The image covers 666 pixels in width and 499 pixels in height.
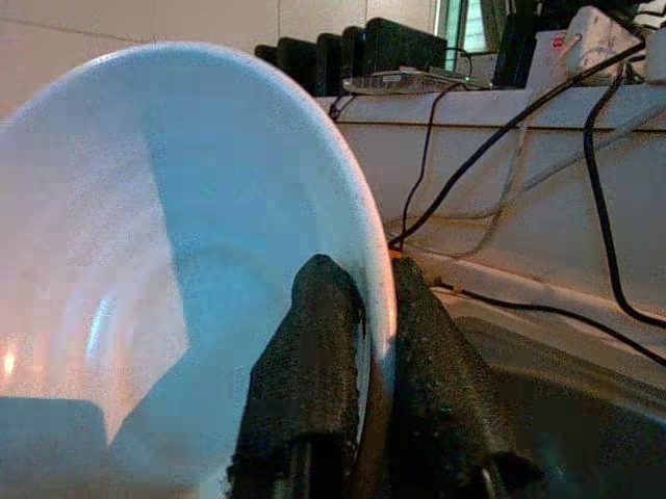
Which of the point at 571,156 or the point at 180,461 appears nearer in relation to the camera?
the point at 180,461

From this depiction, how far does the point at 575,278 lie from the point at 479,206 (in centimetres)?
12.3

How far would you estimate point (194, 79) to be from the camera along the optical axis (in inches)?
4.47

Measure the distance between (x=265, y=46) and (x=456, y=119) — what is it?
0.51 metres

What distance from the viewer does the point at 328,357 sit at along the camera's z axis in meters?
0.06

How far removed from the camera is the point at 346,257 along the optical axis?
0.10 metres

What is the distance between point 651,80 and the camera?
1.070ft

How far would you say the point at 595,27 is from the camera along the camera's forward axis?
0.38 m

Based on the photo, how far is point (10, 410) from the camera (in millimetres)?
132

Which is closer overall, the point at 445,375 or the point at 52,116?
the point at 445,375

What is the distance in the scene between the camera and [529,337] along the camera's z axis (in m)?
0.41

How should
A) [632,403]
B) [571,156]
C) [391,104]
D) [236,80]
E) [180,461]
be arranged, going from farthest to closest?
[391,104], [571,156], [632,403], [180,461], [236,80]

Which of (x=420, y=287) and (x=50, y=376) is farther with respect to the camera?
(x=50, y=376)

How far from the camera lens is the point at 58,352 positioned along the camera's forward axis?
0.14m

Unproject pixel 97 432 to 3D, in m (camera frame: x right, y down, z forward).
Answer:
(-0.076, 0.061, 0.134)

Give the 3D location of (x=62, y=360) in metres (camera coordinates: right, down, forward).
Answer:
(-0.092, 0.039, 0.141)

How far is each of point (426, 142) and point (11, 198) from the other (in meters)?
0.44

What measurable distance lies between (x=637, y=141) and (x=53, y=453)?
436mm

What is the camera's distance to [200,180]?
137 millimetres

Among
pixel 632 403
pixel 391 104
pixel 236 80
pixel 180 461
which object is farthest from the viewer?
pixel 391 104

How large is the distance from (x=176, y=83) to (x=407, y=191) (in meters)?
0.44

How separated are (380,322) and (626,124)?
1.235 feet

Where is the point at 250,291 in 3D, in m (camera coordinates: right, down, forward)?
(-0.026, 0.015, 0.131)
